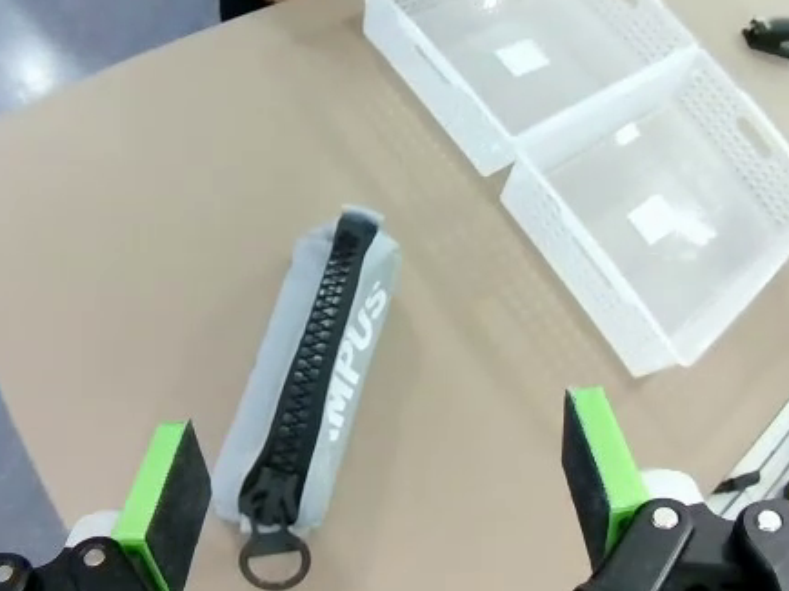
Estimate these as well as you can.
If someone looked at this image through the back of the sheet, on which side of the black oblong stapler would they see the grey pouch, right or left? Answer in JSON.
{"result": "right"}
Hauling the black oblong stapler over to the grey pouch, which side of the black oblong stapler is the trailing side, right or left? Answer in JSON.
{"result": "right"}
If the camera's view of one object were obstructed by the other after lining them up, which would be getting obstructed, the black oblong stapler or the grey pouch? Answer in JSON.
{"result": "the black oblong stapler"}
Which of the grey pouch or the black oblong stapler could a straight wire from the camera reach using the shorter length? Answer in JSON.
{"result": "the grey pouch"}
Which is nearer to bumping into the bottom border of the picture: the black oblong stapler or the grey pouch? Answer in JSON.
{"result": "the grey pouch"}
